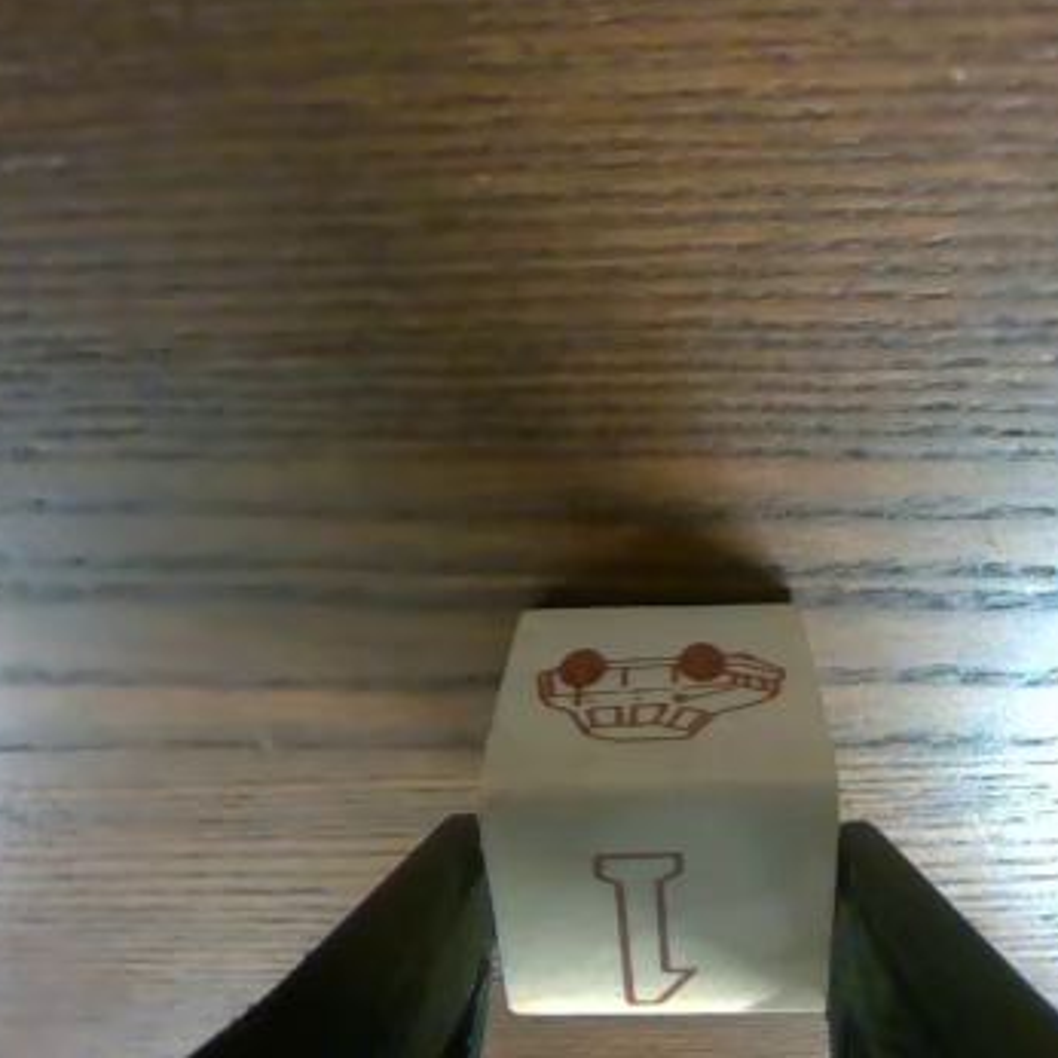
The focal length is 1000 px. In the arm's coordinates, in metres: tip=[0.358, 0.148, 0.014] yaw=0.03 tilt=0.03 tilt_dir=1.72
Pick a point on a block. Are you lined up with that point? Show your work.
Block: at (658, 787)
Where the gripper would land: (652, 868)
Gap right in the picture: about 0.000 m
Gap up in the picture: about 0.015 m
Picture right, in the arm's axes = (cos(yaw), sin(yaw)) = (cos(0.03), sin(0.03)) = (1.000, 0.030)
Picture up, in the arm's axes = (-sin(yaw), cos(yaw)) = (-0.030, 1.000)
Move = gap right * picture right + gap up * picture up = 0.000 * (1.000, 0.030) + 0.015 * (-0.030, 1.000) = (0.000, 0.015) m
Goal = tip + move = (0.358, 0.148) + (0.000, 0.015) = (0.358, 0.163) m
Length of the move = sqrt(0.000^2 + 0.015^2) = 0.015 m
Lined up (within 0.02 m)? 0.015 < 0.02, so yes
